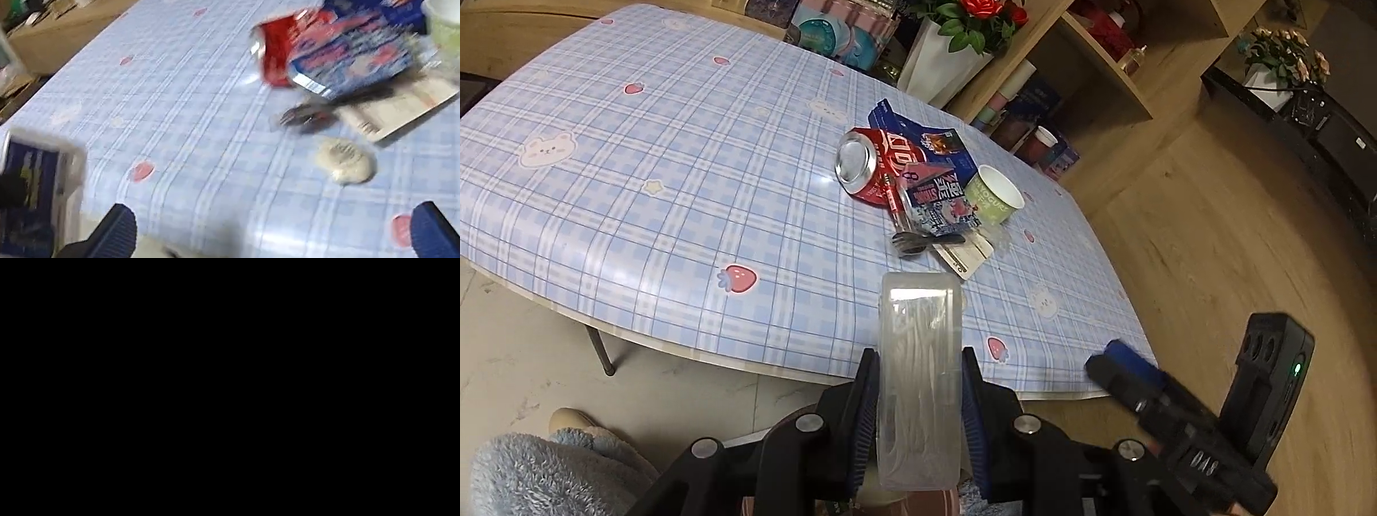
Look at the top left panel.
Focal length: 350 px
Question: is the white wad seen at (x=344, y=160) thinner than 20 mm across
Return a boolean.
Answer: false

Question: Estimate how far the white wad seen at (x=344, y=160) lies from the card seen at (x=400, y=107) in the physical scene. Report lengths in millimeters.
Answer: about 75 mm

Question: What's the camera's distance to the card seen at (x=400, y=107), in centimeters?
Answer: about 29.6 cm

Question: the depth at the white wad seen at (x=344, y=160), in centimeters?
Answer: about 26.9 cm

